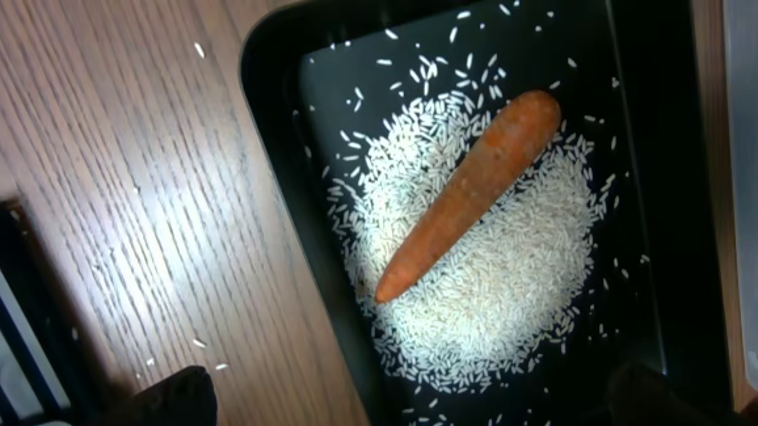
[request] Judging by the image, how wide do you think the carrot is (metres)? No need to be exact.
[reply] About 0.02 m.
